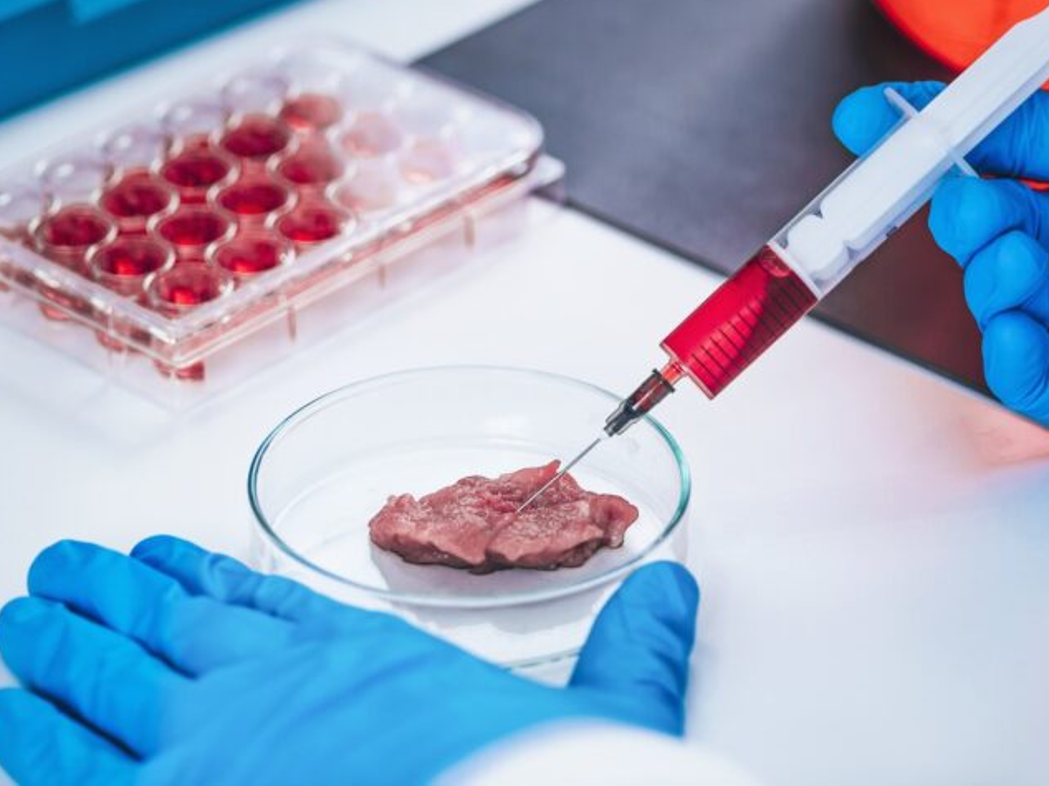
What's the 3D distance the glass petri dish at (432, 454) to the raw meat sample at (498, 525) (centimetres)? 4.7 cm
Calculate the distance from the spot at (7, 479) to the syringe at (859, 209). Answer in centimetres. 20.2 cm
The glass petri dish at (432, 454) is how far from the camera (centimetres)? 68.8 cm
I want to know how far the spot at (608, 194) is from the spot at (639, 588). Answer in centimetres. 18.8 cm
Along the viewing direction, how far away is the syringe at (859, 209) (centimetres)? 66.7 cm
Report the depth value at the raw meat sample at (498, 525). Answer in centimetres. 64.6 cm
